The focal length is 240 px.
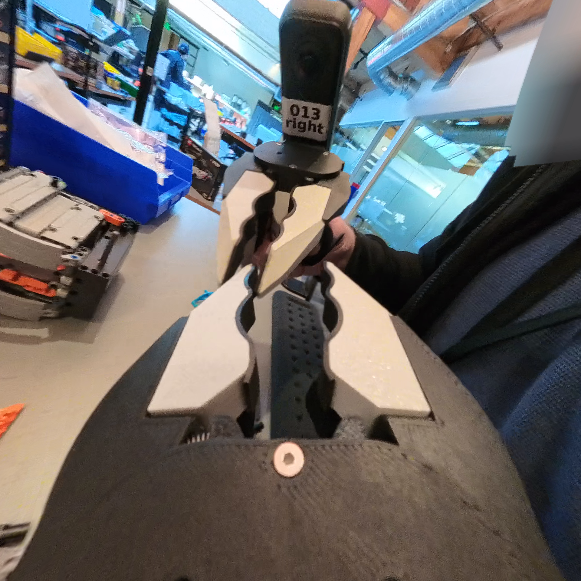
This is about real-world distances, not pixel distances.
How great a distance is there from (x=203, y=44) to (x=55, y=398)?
701.8 centimetres

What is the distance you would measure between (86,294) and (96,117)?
318mm

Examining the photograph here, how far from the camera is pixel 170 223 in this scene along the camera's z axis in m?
0.493

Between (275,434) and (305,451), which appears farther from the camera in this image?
(275,434)

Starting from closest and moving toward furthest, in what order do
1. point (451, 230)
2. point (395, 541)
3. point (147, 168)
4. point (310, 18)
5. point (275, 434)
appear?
point (395, 541) → point (310, 18) → point (275, 434) → point (451, 230) → point (147, 168)

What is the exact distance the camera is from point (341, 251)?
284 millimetres

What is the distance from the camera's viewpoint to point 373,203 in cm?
413.2

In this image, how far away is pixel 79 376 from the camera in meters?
0.210

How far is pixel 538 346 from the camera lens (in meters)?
0.191

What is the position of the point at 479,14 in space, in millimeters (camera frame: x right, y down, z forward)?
(2014, -2939, 2598)

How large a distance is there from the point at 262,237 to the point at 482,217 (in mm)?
241

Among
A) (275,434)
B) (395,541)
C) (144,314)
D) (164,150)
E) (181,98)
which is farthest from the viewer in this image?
(181,98)

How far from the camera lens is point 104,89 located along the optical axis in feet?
8.156

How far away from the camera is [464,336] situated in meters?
0.254

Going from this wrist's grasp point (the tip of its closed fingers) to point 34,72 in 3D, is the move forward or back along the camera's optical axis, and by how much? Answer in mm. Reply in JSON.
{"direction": "forward", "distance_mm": 159}

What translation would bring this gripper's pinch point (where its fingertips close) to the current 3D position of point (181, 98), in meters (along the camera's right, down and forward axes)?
(-2.159, -3.780, 4.659)

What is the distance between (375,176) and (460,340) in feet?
13.939

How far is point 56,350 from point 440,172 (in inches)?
178.02

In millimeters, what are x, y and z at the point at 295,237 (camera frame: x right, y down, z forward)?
(3, -31, 142)

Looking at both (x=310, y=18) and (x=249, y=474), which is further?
(x=310, y=18)

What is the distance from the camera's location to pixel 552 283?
19.6 cm

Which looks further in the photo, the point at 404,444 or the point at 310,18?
the point at 310,18

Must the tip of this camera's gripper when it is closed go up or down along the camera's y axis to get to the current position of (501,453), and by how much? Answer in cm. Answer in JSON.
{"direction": "down", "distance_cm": 5.1}

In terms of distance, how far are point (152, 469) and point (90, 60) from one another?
11.320 feet

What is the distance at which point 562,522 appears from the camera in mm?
139

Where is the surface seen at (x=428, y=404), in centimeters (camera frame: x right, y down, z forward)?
(3.6, 2.9, 6.3)

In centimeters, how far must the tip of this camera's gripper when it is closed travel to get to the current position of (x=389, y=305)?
25.8
